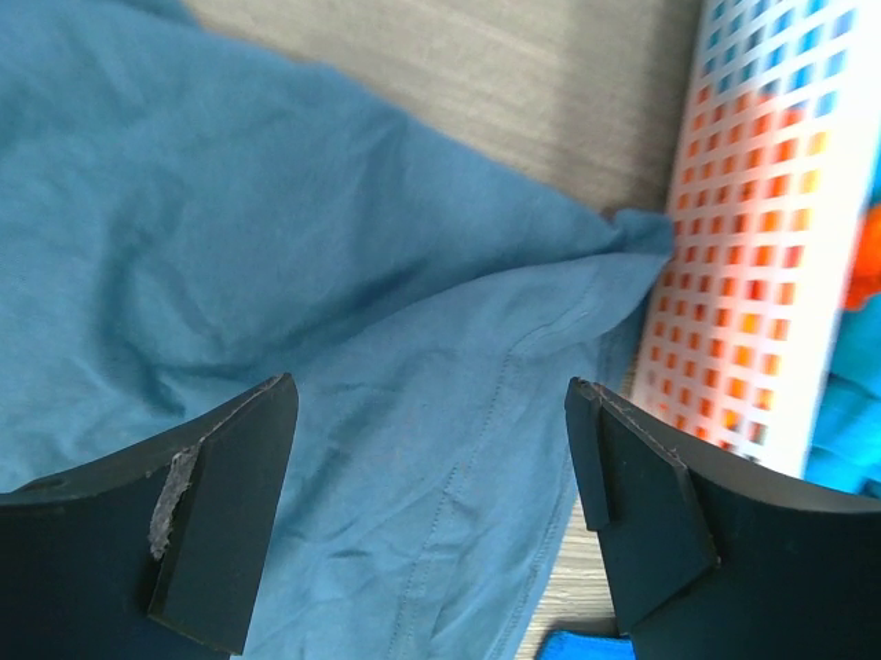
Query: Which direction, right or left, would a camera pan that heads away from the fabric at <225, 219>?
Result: right
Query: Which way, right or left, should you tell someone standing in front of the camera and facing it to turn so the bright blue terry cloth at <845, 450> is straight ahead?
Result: left
